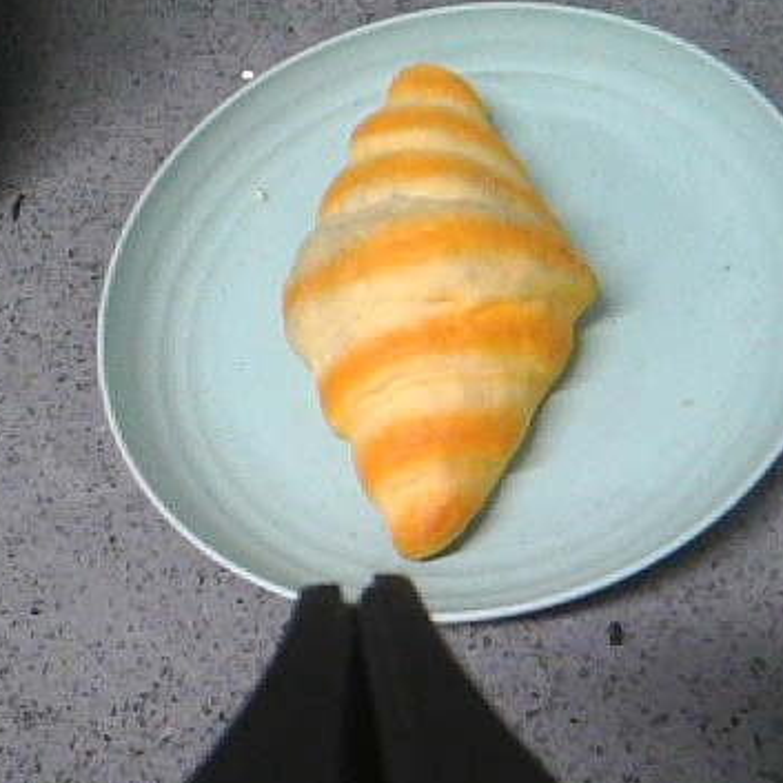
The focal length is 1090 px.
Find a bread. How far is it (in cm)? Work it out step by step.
Location: (438, 289)
Opposite edges: (304, 242), (550, 383)
Span in pixels = √((550 - 304)² + (383 - 242)²) = 284 px
True span ≈ 7.6 cm
Depth = focal length · true span / span in pixels = 1090 · 7.6 / 284 = 29.2 cm
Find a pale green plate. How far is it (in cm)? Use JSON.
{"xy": [679, 180], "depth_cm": 32.2}
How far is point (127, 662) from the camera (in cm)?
28.7
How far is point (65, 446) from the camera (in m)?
0.327
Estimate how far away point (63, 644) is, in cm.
29.3
